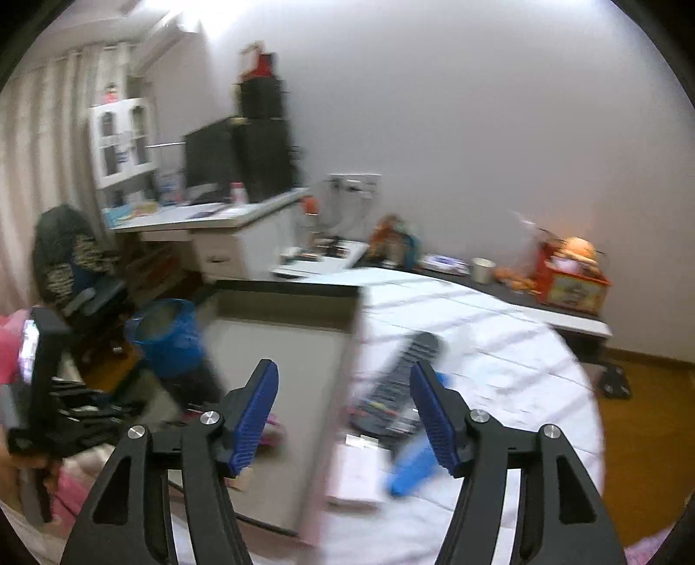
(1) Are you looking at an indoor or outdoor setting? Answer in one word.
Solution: Indoor
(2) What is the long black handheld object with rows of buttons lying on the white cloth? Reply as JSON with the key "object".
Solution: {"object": "remote control"}
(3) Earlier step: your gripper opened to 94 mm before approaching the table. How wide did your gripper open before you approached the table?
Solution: It opened to 94 mm.
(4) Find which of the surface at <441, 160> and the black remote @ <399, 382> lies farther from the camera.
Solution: The surface at <441, 160>.
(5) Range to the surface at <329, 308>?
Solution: About 0.352 m.
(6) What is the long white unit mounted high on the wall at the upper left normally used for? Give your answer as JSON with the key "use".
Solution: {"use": "cooling the air in a room"}
